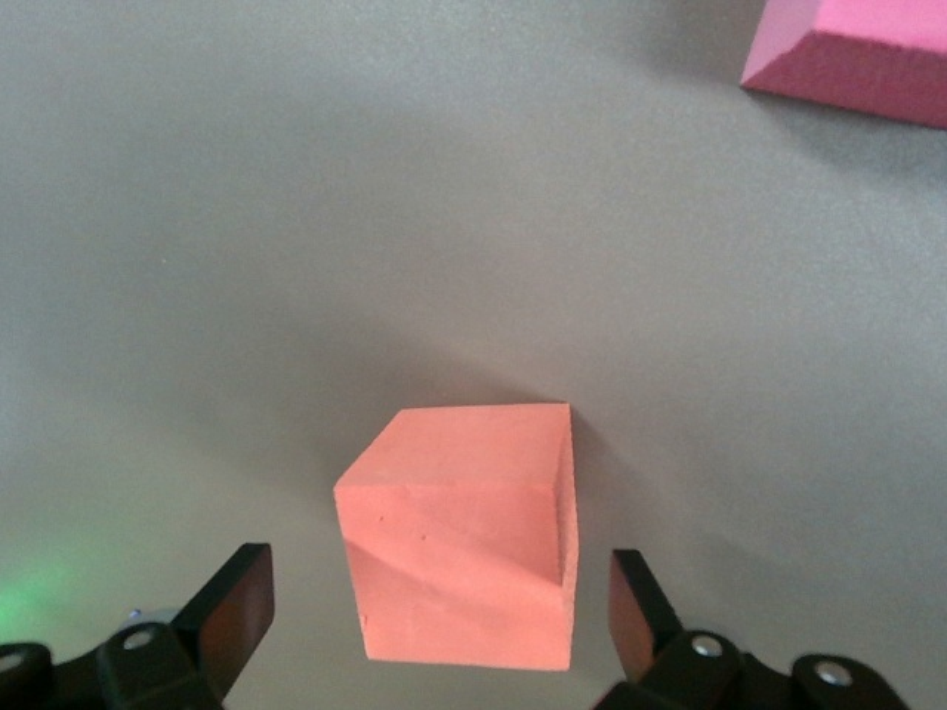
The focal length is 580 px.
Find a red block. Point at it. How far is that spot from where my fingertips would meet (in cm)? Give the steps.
Where the fingertips would meet: pixel (442, 578), depth ≈ 16.4 cm
Red block: pixel (455, 506), depth ≈ 15.0 cm
Forward = object depth - fingertip depth = 15.0 - 16.4 = -1.4 cm
Right of the fingertips ≈ 0.4 cm
Down from the fingertips ≈ -2.4 cm
Total distance = √(forward² + right² + down²) = √((-1.4)² + 0.4² + (-2.4)²) = 2.8 cm
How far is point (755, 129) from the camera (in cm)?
16.2
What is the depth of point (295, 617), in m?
0.253
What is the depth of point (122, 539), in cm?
26.2
